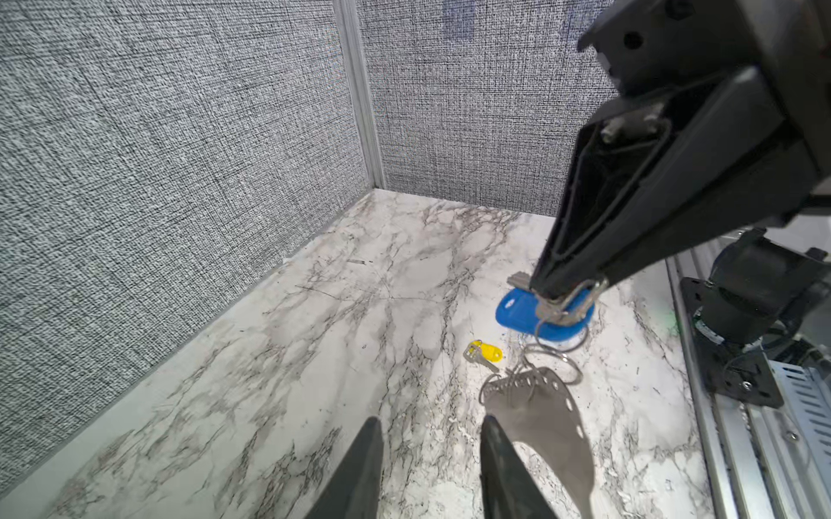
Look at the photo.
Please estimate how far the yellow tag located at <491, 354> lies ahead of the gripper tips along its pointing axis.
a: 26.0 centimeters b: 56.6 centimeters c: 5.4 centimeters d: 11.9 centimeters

a

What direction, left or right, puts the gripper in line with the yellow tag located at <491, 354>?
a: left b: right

b

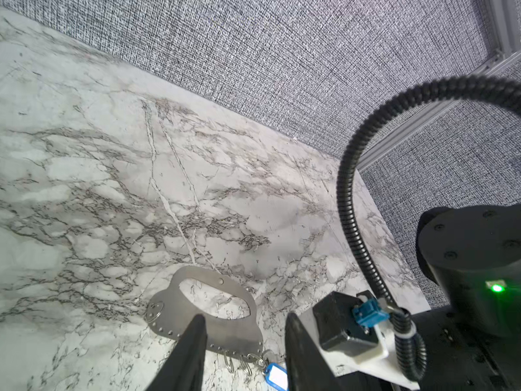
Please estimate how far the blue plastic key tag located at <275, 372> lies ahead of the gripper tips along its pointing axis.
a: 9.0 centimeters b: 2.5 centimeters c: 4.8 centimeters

a

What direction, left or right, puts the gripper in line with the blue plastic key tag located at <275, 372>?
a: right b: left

a

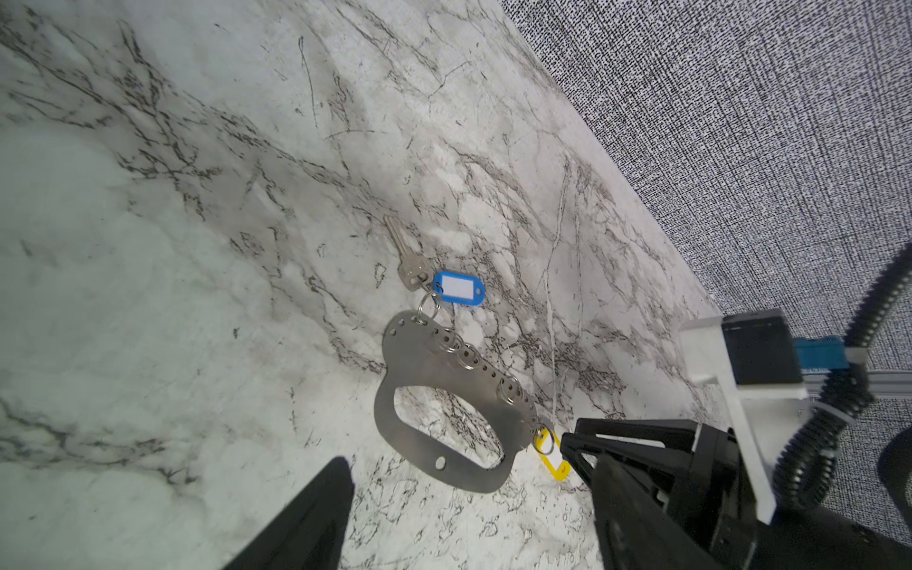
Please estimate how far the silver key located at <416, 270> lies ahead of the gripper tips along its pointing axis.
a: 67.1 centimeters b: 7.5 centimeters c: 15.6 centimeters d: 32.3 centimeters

c

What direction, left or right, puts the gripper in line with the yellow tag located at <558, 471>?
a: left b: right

b

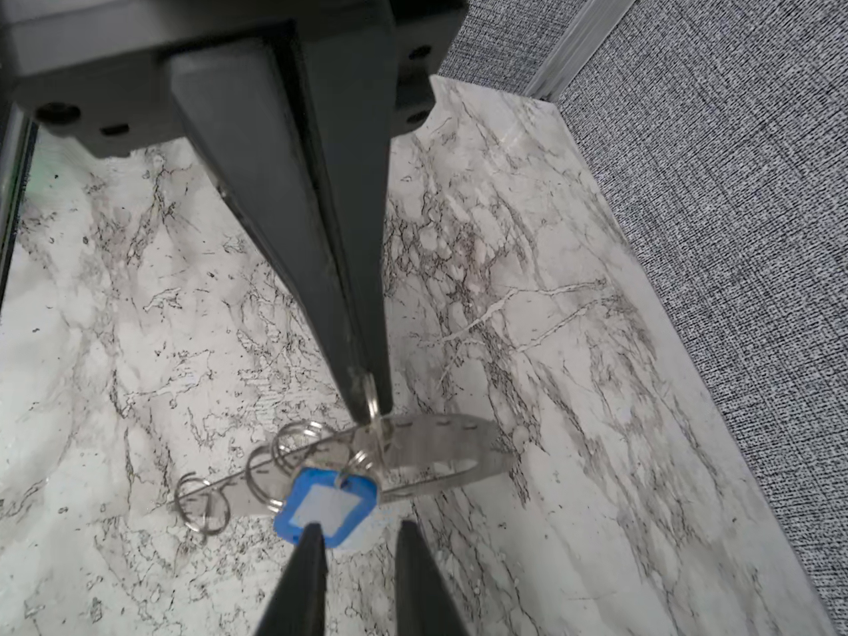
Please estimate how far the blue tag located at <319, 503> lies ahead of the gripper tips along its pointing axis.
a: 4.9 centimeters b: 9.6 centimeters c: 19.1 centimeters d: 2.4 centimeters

d

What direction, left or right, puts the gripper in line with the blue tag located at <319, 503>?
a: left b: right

a

